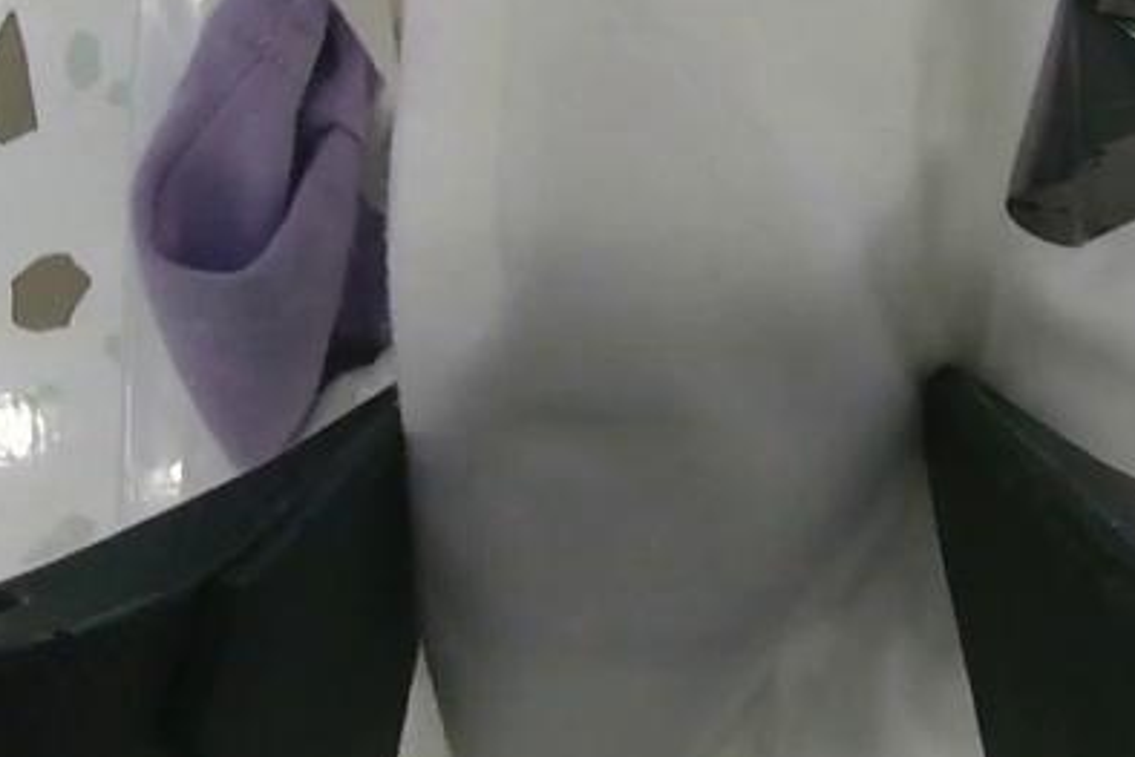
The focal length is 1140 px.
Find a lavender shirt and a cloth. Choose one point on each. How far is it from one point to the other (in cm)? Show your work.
Lavender shirt: at (260, 246), depth ≈ 14.2 cm
Cloth: at (715, 116), depth ≈ 12.6 cm
Difference across the image ≈ 5.9 cm
Depth difference = 14.2 − 12.6 = 1.6 cm
Straight-line distance = √(difference across the image² + depth difference²) = √(5.9² + 1.6²) = 6.1 cm
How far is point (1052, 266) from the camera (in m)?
0.13
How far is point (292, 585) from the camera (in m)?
0.09
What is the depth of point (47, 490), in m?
0.25
